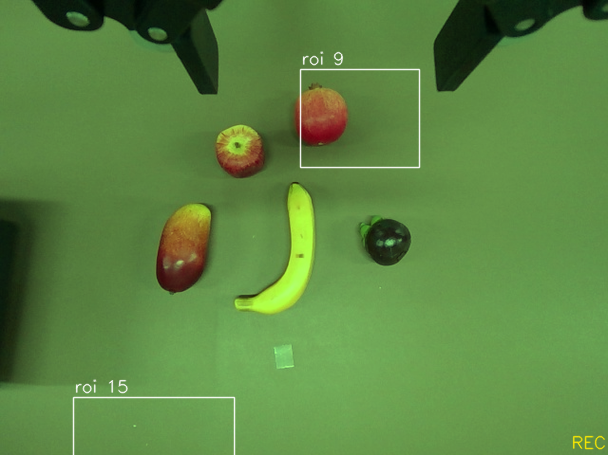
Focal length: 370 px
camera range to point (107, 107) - 55 centimetres
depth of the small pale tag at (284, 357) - 50 centimetres
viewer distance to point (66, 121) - 55 centimetres
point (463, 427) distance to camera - 49 centimetres
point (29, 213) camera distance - 52 centimetres
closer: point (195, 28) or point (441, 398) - point (195, 28)
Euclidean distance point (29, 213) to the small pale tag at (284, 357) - 41 centimetres
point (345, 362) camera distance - 50 centimetres
